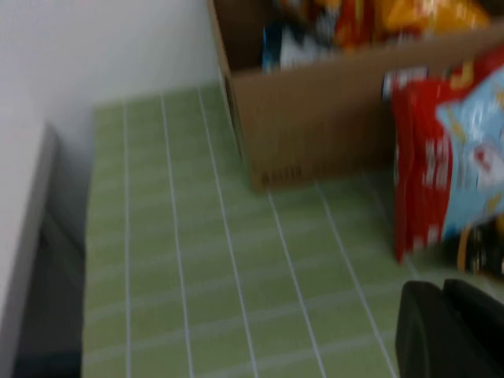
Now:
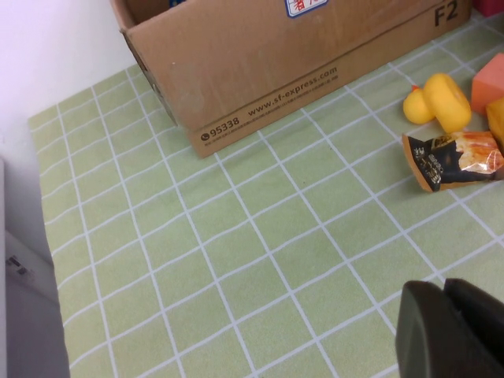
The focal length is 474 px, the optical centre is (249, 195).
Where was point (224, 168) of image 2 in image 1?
[275, 209]
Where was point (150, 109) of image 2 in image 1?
[213, 134]
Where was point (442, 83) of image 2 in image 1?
out of view
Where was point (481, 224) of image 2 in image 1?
out of view
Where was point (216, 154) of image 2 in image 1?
[269, 194]
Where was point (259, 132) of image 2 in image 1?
[315, 185]
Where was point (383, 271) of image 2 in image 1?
hidden
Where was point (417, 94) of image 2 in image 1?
hidden
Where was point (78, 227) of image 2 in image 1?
[120, 228]
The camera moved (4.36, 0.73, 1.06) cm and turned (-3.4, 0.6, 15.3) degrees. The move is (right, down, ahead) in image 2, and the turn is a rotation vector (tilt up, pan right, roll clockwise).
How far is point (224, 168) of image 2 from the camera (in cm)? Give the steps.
Same point in image 1: (275, 209)
Lens distortion: small
With the camera's turn undone = (275, 209) rotated by (3.4, -0.6, -15.3) degrees = (269, 174)
Shift in x = 269 − 224 = 45 px
Pixels from centre = 269 − 249 = 20 px
Depth = (focal length × move right − pixels from centre × move ahead) / shift = (474 × 4.36 − 20 × 1.06) / 45 = (2066.64 − 21.2) / 45 = 2045.44 / 45 = 45.5 cm
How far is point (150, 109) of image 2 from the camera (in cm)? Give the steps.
Same point in image 1: (213, 134)
Lens distortion: small
With the camera's turn undone = (213, 134) rotated by (3.4, -0.6, -15.3) degrees = (189, 118)
Shift in x = 189 − 150 = 39 px
Pixels from centre = 189 − 249 = -60 px
Depth = (focal length × move right − pixels from centre × move ahead) / shift = (474 × 4.36 − (-60) × 1.06) / 39 = (2066.64 − (-63.6)) / 39 = 2130.24 / 39 = 54.6 cm
